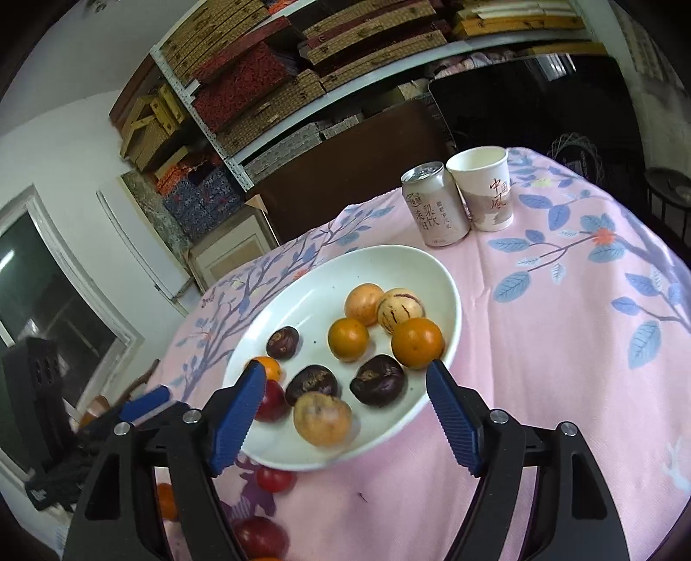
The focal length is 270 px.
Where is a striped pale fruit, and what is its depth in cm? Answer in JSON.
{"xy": [400, 310], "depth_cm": 21.4}
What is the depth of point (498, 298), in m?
0.202
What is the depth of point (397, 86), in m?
0.846
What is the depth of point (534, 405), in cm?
12.5
